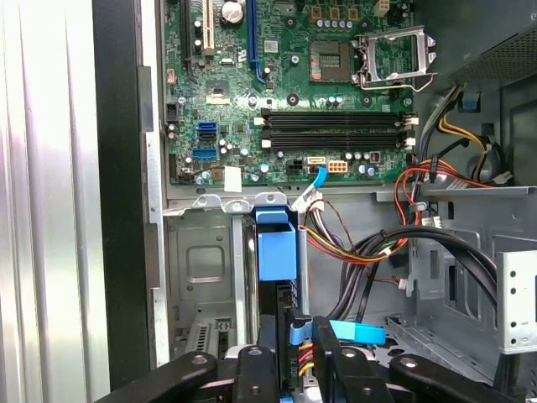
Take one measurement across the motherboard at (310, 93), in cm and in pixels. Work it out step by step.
Physical size ≈ 24.6 cm
Edges: (165, 93), (412, 93)
Size in pixels = 412 - 165 = 247 px
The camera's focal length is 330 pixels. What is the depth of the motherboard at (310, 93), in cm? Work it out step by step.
Depth = focal length × physical size / size in pixels = 330 × 24.6 / 247 = 32.9 cm
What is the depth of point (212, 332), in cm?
30.1
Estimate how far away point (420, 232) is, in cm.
27.8
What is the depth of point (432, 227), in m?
0.27
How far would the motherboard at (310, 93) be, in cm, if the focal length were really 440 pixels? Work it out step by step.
Depth = focal length × physical size / size in pixels = 440 × 24.6 / 247 = 43.8 cm
